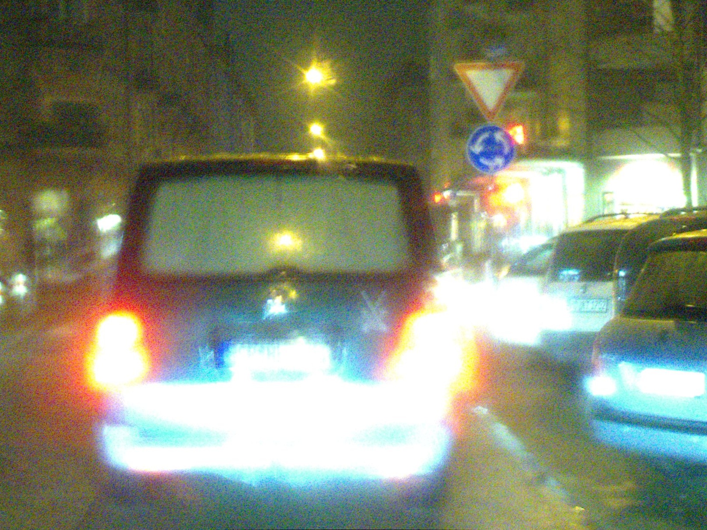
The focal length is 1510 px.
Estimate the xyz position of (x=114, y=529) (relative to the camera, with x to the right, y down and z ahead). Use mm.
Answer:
(-1205, 1322, 7615)

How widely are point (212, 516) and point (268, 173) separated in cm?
171

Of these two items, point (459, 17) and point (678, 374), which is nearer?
point (678, 374)

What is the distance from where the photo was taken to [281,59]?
294 inches

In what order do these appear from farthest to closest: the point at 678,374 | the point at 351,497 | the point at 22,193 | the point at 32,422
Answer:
the point at 22,193
the point at 32,422
the point at 678,374
the point at 351,497

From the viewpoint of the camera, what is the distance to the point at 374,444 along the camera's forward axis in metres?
7.41

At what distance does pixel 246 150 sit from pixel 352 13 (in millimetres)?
11035

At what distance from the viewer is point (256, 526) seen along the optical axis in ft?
24.6

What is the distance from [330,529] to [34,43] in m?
46.3

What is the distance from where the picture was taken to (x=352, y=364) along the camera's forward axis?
747 cm

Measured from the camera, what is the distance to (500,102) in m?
18.3

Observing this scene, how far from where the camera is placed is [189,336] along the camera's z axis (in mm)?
7466

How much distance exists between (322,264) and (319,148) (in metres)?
0.58

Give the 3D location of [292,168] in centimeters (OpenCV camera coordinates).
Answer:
(-30, -48, 759)

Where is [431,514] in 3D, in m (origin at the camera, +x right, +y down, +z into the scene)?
(0.39, 1.25, 7.61)

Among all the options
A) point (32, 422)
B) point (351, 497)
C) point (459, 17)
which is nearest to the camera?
point (351, 497)

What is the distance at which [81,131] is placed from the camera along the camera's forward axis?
172 ft

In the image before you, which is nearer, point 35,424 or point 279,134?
point 279,134

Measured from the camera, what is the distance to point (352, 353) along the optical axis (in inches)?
294

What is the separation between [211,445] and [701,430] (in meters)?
2.60

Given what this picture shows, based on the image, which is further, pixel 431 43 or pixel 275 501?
pixel 431 43

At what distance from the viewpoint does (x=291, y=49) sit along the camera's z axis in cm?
754

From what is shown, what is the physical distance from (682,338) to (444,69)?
10.6m
